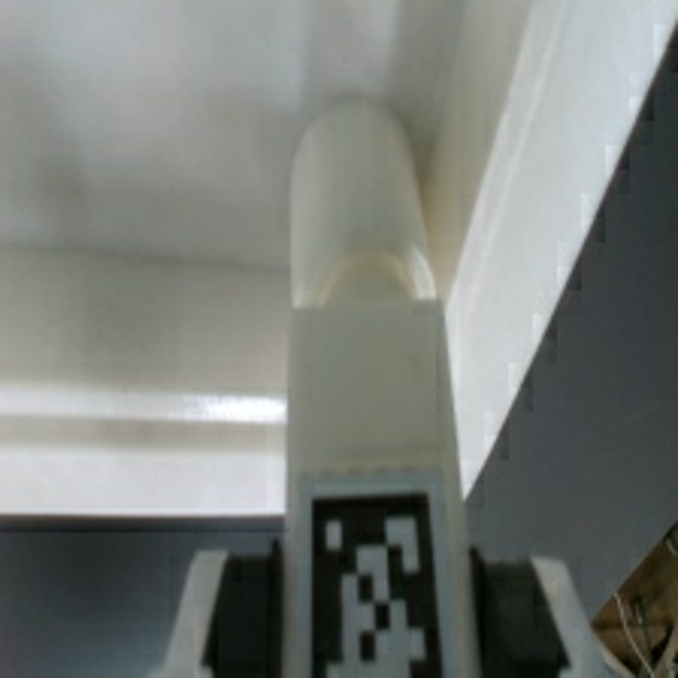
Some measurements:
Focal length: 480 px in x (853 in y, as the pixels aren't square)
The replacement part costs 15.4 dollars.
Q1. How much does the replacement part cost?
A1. The replacement part costs 15.4 dollars.

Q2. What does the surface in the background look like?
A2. A plain dark grey surface

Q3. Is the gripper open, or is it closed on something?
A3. Closed on something

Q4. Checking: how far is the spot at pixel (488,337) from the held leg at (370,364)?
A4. Just about 5.1 centimetres.

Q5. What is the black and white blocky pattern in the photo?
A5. A printed marker tag

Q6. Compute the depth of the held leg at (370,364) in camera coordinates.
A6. Maybe 7.8 centimetres.

